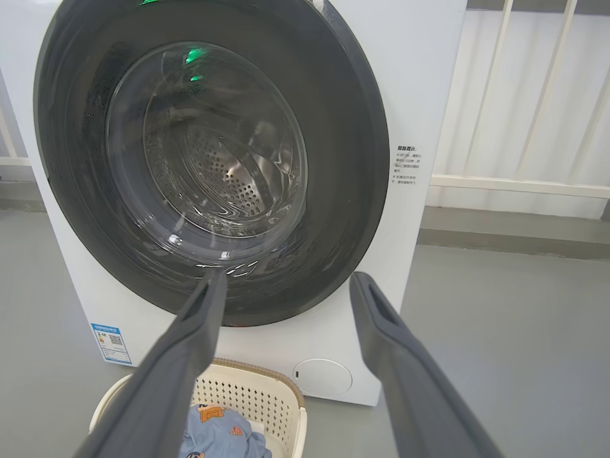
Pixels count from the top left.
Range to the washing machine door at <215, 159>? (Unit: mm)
453 mm

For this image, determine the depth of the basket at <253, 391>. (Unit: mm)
513 mm

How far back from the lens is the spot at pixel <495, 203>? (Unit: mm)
1319 mm

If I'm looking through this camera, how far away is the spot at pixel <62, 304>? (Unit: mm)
791 mm

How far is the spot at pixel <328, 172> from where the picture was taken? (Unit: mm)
366 mm

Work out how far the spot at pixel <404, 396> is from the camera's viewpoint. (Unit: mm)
68 mm

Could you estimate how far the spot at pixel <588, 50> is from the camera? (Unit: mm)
996 mm

